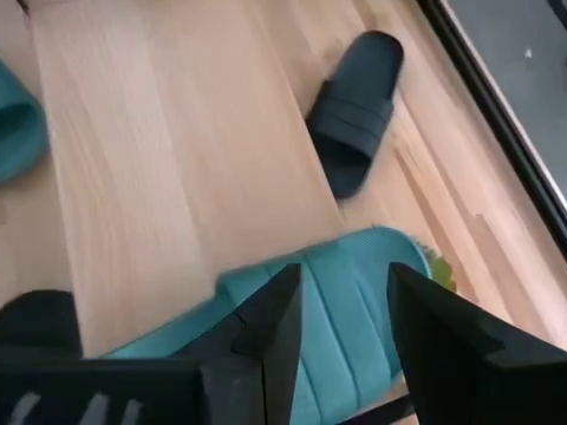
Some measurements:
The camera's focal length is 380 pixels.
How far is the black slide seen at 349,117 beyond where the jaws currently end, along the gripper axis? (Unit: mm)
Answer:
In the gripper's forward direction, the gap from the tips to the black slide seen at 349,117 measures 347mm.
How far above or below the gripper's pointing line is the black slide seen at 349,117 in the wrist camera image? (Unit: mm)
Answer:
The end-effector-frame vertical offset from the gripper line to the black slide seen at 349,117 comes out to 6mm up.
